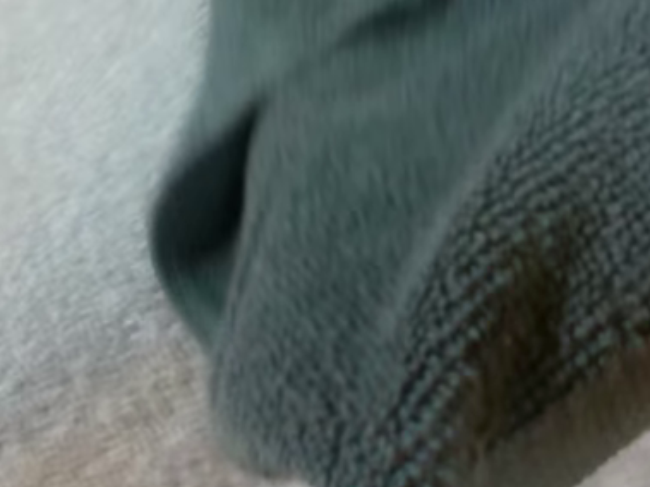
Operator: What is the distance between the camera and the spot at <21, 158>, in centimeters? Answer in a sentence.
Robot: Measured from the camera, the spot at <21, 158> is 27.5 cm away.
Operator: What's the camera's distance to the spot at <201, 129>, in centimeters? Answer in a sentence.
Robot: The z-distance from the camera to the spot at <201, 129> is 24.5 cm.
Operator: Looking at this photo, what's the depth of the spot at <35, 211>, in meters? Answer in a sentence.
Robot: The estimated depth of the spot at <35, 211> from the camera is 0.274 m.
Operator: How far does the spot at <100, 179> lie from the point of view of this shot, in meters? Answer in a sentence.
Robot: Along the camera's viewing axis, the spot at <100, 179> is 0.273 m out.
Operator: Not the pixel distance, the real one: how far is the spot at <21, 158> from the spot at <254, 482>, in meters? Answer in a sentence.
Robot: The distance from the spot at <21, 158> to the spot at <254, 482> is 0.103 m.
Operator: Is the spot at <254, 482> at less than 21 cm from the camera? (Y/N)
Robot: N.
